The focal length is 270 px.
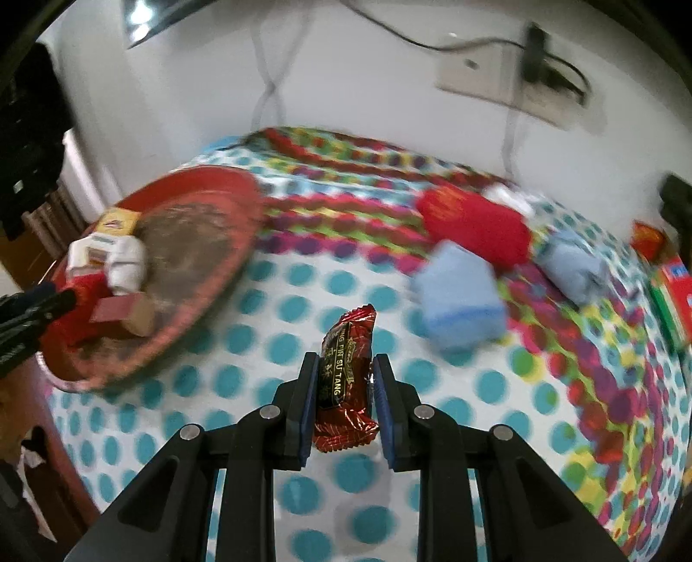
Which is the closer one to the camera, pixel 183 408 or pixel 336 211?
pixel 183 408

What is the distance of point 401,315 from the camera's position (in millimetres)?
187

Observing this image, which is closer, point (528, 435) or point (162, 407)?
point (528, 435)

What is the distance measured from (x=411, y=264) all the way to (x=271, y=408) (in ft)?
0.56

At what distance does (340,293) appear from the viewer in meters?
0.20

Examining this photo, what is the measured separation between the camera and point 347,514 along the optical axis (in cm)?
10.8

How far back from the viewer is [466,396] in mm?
147

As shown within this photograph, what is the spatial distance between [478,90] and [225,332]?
375 millimetres

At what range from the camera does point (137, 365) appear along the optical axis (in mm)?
125

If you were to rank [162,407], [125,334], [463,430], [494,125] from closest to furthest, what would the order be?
[463,430]
[162,407]
[125,334]
[494,125]

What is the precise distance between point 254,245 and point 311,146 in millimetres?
212

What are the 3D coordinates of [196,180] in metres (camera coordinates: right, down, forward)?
(-0.213, -0.161, 0.312)

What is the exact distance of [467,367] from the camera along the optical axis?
15.8 centimetres

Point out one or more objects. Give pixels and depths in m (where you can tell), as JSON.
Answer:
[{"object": "blue sock", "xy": [459, 296], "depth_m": 0.151}, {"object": "candy", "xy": [345, 381], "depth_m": 0.104}, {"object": "tray", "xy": [225, 260]}, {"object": "dotted cloth", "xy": [277, 346], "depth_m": 0.175}]

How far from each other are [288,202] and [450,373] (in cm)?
24.0

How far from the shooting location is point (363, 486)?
11.8 cm

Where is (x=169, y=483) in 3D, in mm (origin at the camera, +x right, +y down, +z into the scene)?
(-49, 53, 48)

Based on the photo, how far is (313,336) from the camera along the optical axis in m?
0.18
